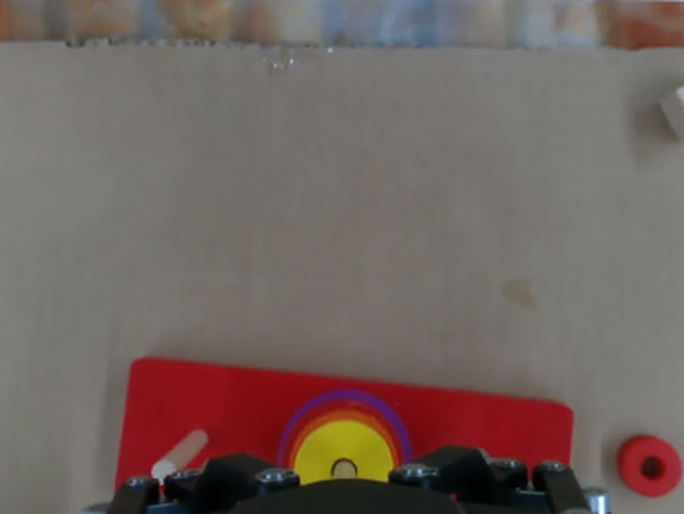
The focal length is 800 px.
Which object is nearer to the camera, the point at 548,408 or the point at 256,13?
the point at 548,408

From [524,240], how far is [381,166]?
6.8cm

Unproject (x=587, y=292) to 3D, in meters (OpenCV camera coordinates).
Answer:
(0.102, 0.015, 0.334)

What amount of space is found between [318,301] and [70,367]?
4.14 inches

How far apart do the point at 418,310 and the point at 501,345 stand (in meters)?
0.038

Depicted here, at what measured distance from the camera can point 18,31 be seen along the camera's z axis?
0.344 metres

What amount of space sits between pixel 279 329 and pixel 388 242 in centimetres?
5.8

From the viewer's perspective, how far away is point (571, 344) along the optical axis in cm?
33.3

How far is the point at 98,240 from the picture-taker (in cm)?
33.4

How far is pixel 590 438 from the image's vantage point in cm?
33.1

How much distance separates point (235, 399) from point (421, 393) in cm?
7.4

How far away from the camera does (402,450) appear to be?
30.3 centimetres

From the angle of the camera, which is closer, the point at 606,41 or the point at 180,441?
the point at 180,441

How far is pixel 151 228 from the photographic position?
33.4 cm

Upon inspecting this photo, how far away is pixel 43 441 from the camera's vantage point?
329mm

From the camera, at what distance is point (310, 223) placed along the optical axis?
33.5 centimetres

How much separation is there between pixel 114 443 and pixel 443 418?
13.4cm

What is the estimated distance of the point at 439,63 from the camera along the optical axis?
339 millimetres

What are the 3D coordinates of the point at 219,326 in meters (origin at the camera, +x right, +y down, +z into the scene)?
(-0.051, 0.029, 0.332)

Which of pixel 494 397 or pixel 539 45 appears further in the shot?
pixel 539 45

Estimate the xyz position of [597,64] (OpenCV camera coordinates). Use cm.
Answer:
(10.8, -8.1, 34.0)
